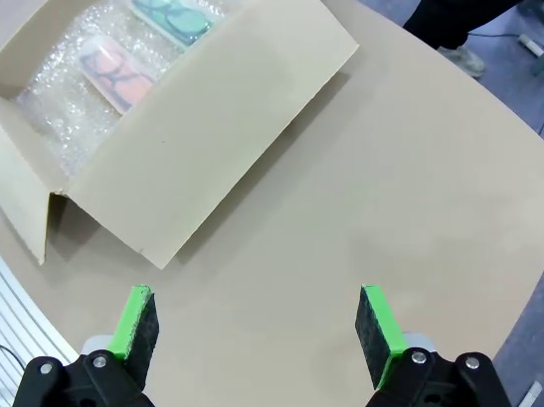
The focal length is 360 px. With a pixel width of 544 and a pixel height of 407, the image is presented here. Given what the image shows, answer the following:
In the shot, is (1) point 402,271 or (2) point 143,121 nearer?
(2) point 143,121

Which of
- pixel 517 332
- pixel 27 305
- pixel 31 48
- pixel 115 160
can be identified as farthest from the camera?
pixel 517 332

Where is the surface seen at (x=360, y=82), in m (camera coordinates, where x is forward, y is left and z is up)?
(0.419, -0.109, 0.150)

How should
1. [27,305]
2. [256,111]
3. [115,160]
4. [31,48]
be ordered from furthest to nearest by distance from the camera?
[27,305], [31,48], [256,111], [115,160]

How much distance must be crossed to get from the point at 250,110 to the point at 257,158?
0.164ft

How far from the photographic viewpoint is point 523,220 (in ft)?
1.24

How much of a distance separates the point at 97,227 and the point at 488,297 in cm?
47.7

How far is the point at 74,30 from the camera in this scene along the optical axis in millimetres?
428

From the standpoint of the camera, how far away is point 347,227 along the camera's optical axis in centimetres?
38.7

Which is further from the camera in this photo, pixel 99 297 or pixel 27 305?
pixel 27 305

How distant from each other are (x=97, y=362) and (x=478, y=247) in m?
0.41

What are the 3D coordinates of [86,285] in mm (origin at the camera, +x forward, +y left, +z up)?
(391, 227, -100)

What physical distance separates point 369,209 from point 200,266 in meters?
0.20

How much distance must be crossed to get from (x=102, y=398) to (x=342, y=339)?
1.073ft

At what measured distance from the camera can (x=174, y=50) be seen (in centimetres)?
43.0

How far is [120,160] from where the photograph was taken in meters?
0.33

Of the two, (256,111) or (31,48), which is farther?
(31,48)

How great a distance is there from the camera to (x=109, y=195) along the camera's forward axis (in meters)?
0.33

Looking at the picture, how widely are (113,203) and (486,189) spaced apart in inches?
16.62

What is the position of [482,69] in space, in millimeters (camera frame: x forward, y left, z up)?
(1345, -943, 603)

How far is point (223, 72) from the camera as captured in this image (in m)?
0.34

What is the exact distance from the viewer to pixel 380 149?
40.2 cm

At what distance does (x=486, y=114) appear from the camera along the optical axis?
40.5 centimetres
